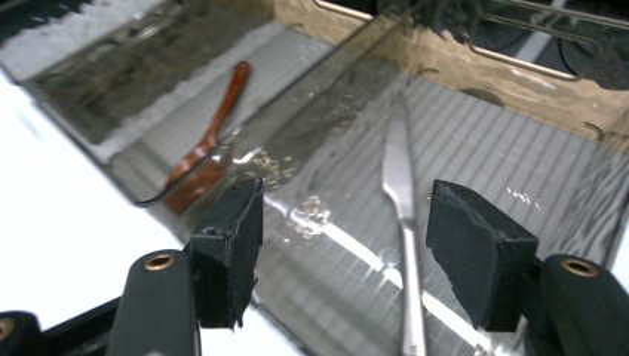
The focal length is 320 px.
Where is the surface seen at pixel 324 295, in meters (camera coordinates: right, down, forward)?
(0.006, 0.073, 0.199)

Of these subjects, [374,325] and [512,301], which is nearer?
[512,301]

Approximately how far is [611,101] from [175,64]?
35.6 centimetres

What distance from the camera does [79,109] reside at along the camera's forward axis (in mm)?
272

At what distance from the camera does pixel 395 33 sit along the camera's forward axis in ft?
0.785

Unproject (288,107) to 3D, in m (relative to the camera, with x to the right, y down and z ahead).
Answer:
(-0.016, -0.044, 0.204)

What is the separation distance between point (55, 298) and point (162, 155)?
5.09 inches

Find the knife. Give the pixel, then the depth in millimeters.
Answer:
(404, 200), 226 millimeters

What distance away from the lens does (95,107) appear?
0.915ft

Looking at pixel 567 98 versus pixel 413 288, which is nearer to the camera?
pixel 413 288

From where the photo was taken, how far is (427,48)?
0.284 meters

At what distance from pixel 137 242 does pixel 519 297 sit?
0.243m

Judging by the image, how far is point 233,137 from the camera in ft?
0.591

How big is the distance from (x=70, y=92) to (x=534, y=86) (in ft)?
1.217

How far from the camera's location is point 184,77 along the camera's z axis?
0.317 meters

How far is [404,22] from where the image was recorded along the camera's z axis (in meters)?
0.246

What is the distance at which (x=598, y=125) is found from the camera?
23.9 centimetres

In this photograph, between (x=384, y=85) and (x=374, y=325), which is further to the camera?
(x=384, y=85)
